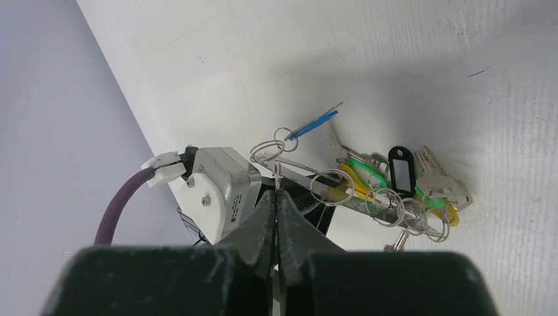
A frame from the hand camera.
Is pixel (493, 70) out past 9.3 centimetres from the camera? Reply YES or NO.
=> YES.
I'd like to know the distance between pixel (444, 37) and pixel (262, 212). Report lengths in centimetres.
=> 16.4 centimetres.
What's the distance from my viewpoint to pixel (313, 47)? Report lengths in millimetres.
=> 253 millimetres.
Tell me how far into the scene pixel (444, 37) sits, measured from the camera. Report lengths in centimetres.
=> 17.8 centimetres.
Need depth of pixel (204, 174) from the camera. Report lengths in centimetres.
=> 19.6 centimetres.
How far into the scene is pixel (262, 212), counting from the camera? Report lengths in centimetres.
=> 10.6 centimetres.
